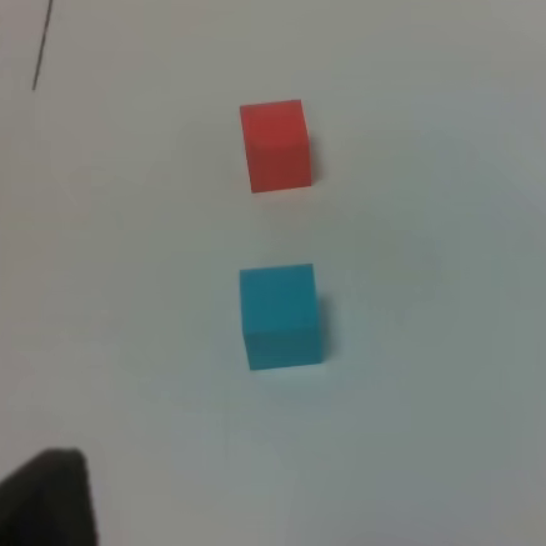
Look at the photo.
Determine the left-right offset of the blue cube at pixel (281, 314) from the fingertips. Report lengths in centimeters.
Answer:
2.2cm to the left
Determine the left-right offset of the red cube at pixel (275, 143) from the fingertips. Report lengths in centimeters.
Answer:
2.8cm to the left
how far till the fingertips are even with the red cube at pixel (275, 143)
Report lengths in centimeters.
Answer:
38.2cm
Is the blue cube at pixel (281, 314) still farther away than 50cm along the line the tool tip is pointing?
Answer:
No
